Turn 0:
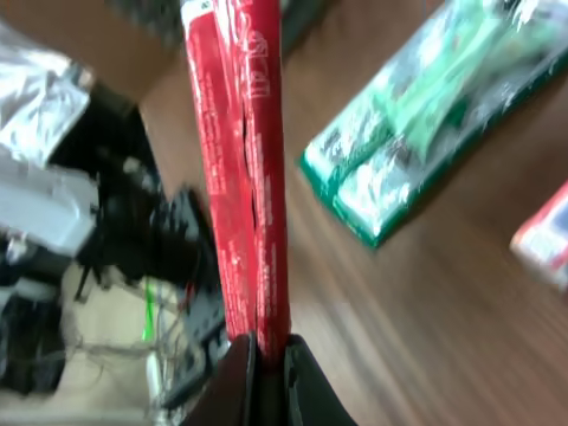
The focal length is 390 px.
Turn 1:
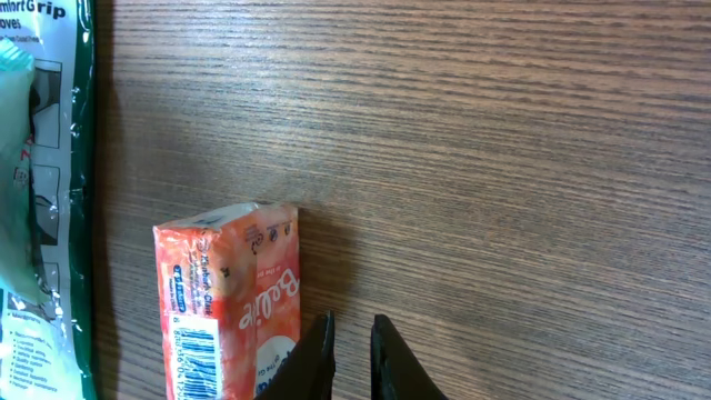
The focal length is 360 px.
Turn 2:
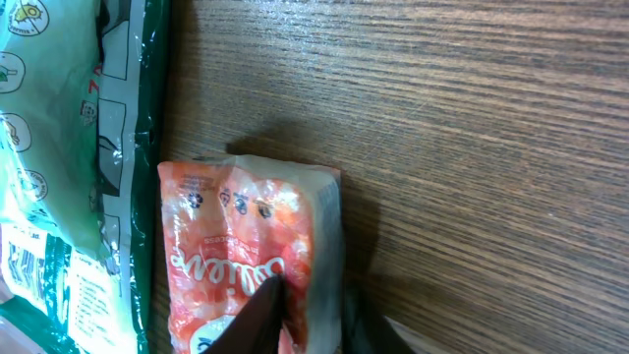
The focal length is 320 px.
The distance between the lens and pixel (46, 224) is 0.13 metres.
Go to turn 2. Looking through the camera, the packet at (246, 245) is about 0.09 metres away.
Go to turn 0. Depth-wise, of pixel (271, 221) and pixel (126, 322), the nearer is pixel (271, 221).
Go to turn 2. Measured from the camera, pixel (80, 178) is 0.13 metres away.
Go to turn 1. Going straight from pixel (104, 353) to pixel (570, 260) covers 0.23 metres.
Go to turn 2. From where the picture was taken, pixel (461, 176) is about 0.08 metres away.
